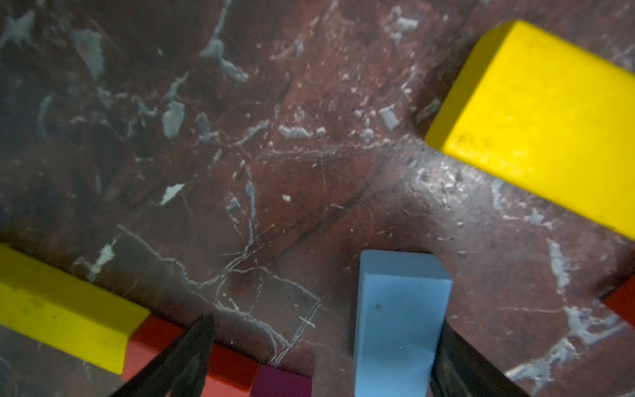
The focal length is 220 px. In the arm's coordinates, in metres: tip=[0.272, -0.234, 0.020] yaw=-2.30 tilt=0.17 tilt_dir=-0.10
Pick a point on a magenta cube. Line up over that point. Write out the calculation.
Magenta cube: pixel (276, 382)
Going straight down, the gripper lands at: (319, 310)
Gap right in the image ≈ -0.021 m
Gap up in the image ≈ -0.041 m
Image right, in the arm's axes = (cos(yaw), sin(yaw)) = (cos(-2.30), sin(-2.30)) = (-0.666, -0.746)
Image up, in the arm's axes = (-sin(yaw), cos(yaw)) = (0.746, -0.666)
Move = gap right × image right + gap up × image up = -0.021 × (-0.666, -0.746) + (-0.041) × (0.746, -0.666) = (-0.017, 0.043) m
Goal = tip + move = (0.272, -0.234) + (-0.017, 0.043) = (0.255, -0.191) m
Distance to move = √((-0.017)² + 0.043²) = 0.046 m
Lined up before the move (within 0.02 m)? 0.046 ≥ 0.02, so no
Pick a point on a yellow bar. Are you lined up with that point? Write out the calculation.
Yellow bar: pixel (54, 308)
Going straight down, the gripper lands at: (319, 310)
Gap right in the image ≈ -0.116 m
Gap up in the image ≈ 0.004 m
Image right, in the arm's axes = (cos(yaw), sin(yaw)) = (cos(-2.30), sin(-2.30)) = (-0.666, -0.746)
Image up, in the arm's axes = (-sin(yaw), cos(yaw)) = (0.746, -0.666)
Move = gap right × image right + gap up × image up = -0.116 × (-0.666, -0.746) + 0.004 × (0.746, -0.666) = (0.080, 0.084) m
Goal = tip + move = (0.272, -0.234) + (0.080, 0.084) = (0.352, -0.150) m
Distance to move = √(0.080² + 0.084²) = 0.116 m
Lined up (within 0.02 m)? 0.116 ≥ 0.02, so no
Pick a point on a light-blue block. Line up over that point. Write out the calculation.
Light-blue block: pixel (404, 280)
Going straight down, the gripper lands at: (319, 310)
Gap right in the image ≈ 0.030 m
Gap up in the image ≈ 0.029 m
Image right, in the arm's axes = (cos(yaw), sin(yaw)) = (cos(-2.30), sin(-2.30)) = (-0.666, -0.746)
Image up, in the arm's axes = (-sin(yaw), cos(yaw)) = (0.746, -0.666)
Move = gap right × image right + gap up × image up = 0.030 × (-0.666, -0.746) + 0.029 × (0.746, -0.666) = (0.002, -0.042) m
Goal = tip + move = (0.272, -0.234) + (0.002, -0.042) = (0.274, -0.276) m
Distance to move = √(0.002² + (-0.042)²) = 0.042 m
Lined up before the move (within 0.02 m)? 0.042 ≥ 0.02, so no
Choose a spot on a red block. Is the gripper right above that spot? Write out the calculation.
Red block: pixel (232, 371)
Going straight down, the gripper lands at: (319, 310)
Gap right in the image ≈ -0.041 m
Gap up in the image ≈ -0.032 m
Image right, in the arm's axes = (cos(yaw), sin(yaw)) = (cos(-2.30), sin(-2.30)) = (-0.666, -0.746)
Image up, in the arm's axes = (-sin(yaw), cos(yaw)) = (0.746, -0.666)
Move = gap right × image right + gap up × image up = -0.041 × (-0.666, -0.746) + (-0.032) × (0.746, -0.666) = (0.003, 0.052) m
Goal = tip + move = (0.272, -0.234) + (0.003, 0.052) = (0.275, -0.182) m
Distance to move = √(0.003² + 0.052²) = 0.052 m
Lined up (within 0.02 m)? 0.052 ≥ 0.02, so no
